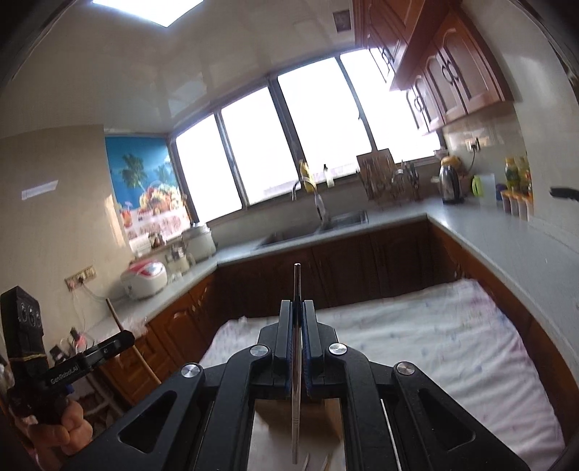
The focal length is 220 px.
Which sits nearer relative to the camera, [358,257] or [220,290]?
[358,257]

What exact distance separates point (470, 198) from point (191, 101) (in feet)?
8.06

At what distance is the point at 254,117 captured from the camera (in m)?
1.86

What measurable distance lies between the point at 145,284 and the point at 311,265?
3.491ft

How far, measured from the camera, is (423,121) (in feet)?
3.90

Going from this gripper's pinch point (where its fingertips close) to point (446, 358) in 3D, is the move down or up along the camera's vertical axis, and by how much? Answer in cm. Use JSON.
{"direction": "down", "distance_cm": 17.5}

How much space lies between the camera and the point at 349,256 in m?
1.29

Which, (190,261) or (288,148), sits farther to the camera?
(288,148)

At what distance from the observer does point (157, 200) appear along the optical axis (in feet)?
6.19

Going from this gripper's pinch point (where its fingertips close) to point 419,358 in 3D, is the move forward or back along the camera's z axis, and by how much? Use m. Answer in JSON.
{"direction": "forward", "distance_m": 0.221}

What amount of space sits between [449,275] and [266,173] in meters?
1.75

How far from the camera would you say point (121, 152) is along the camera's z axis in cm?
145.8

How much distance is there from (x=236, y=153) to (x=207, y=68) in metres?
0.94

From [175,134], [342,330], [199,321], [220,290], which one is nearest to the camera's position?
[342,330]

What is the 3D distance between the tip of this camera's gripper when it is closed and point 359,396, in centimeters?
7.8

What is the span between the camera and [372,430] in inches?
1.60

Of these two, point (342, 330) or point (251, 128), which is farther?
point (251, 128)

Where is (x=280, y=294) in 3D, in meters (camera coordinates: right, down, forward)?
(-0.089, 0.315, 1.499)

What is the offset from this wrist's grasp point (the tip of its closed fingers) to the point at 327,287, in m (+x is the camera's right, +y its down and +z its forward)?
(0.211, 0.214, 1.269)

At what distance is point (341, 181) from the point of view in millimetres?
1728

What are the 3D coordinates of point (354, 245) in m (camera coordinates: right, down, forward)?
(0.347, -0.019, 1.259)

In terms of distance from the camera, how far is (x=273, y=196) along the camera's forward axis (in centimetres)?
202.0

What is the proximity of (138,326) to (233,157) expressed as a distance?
5.811ft

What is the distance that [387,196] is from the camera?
4.809 ft

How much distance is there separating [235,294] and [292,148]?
52.36 inches

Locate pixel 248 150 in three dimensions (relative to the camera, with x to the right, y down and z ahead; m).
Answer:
(-0.448, -0.956, 1.993)

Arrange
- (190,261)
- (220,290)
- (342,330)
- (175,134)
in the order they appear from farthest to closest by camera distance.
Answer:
(175,134) → (190,261) → (220,290) → (342,330)
